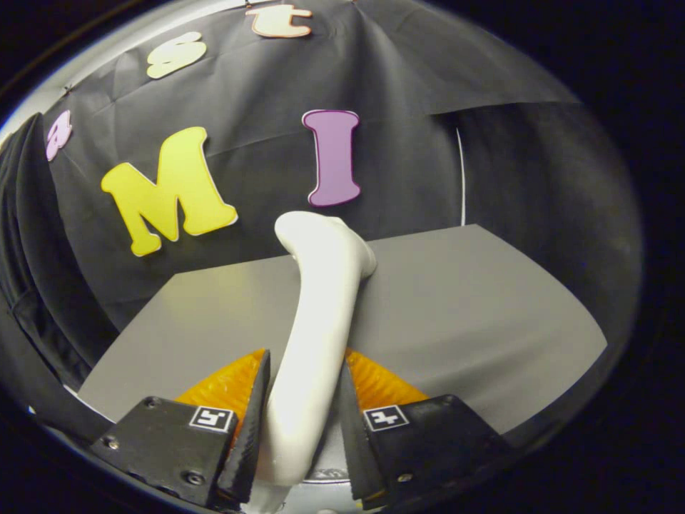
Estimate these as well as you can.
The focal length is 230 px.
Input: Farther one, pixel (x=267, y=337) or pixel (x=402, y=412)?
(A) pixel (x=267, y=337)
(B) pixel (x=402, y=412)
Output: A
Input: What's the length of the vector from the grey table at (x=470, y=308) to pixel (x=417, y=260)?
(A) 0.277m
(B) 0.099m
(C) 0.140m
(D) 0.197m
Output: B
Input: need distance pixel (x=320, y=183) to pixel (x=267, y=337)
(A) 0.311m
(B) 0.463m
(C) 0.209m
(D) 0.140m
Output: B
